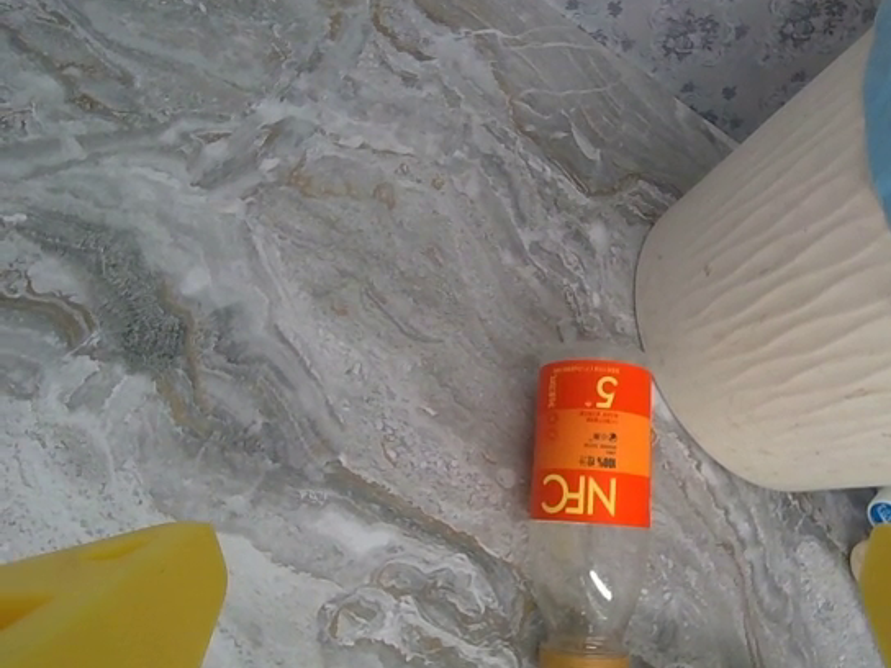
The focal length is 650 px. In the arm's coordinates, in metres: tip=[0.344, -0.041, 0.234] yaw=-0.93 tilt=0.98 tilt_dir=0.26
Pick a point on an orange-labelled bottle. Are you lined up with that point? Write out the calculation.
Orange-labelled bottle: pixel (593, 465)
Where the gripper would land if lowered vertically: (292, 597)
Gap right in the picture ≈ 0.114 m
Gap up in the picture ≈ 0.056 m
Picture right, in the arm's axes = (cos(yaw), sin(yaw)) = (cos(-0.93), sin(-0.93)) = (0.598, -0.802)
Picture up, in the arm's axes = (-sin(yaw), cos(yaw)) = (0.802, 0.598)
Move = gap right × picture right + gap up × picture up = 0.114 × (0.598, -0.802) + 0.056 × (0.802, 0.598) = (0.113, -0.058) m
New position = tip + move = (0.344, -0.041) + (0.113, -0.058) = (0.457, -0.099) m
Length of the move = √(0.113² + (-0.058)²) = 0.127 m
Lined up (within 0.02 m)? 0.127 ≥ 0.02, so no
